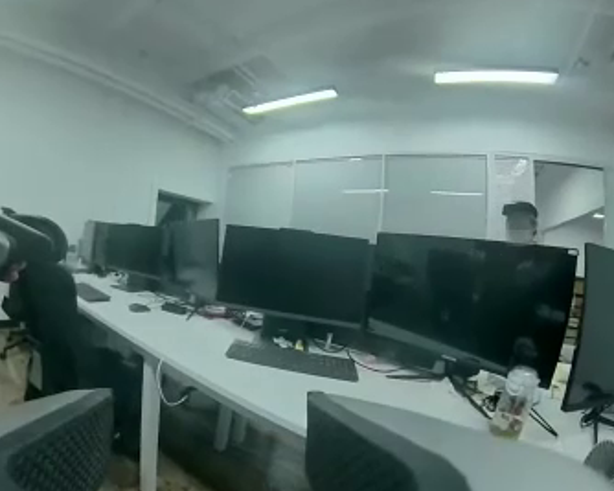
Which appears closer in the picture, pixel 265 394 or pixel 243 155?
pixel 265 394

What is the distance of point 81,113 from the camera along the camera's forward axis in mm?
2288

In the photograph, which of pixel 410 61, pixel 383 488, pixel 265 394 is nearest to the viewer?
pixel 383 488

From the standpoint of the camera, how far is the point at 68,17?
1.706 meters

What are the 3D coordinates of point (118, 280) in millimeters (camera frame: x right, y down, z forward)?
(-1334, 254, 1667)

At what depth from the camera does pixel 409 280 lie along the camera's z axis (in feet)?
3.151

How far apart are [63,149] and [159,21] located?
70.66 inches

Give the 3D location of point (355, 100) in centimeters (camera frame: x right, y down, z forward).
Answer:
(74.1, -194.6, 371.9)

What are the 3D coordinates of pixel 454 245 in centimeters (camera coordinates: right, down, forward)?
(45.8, -0.2, 87.7)

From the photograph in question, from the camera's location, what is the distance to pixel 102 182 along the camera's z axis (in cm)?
260.4

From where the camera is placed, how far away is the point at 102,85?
8.133ft

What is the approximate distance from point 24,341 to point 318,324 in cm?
251.0

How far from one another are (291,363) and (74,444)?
0.875 meters

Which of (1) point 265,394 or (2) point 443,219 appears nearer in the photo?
(1) point 265,394

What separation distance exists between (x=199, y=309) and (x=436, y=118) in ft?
11.398

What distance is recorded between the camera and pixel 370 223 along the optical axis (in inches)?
139.75

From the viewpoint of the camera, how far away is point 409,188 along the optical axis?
342.6 centimetres

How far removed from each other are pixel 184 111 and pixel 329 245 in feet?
11.424

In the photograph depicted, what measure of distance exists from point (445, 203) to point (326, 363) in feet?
9.629

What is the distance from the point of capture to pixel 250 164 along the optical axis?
167.25 inches

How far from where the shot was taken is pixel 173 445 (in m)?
1.160

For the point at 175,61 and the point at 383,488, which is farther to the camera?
the point at 175,61

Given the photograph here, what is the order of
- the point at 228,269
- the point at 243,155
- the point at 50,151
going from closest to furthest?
the point at 228,269 < the point at 50,151 < the point at 243,155
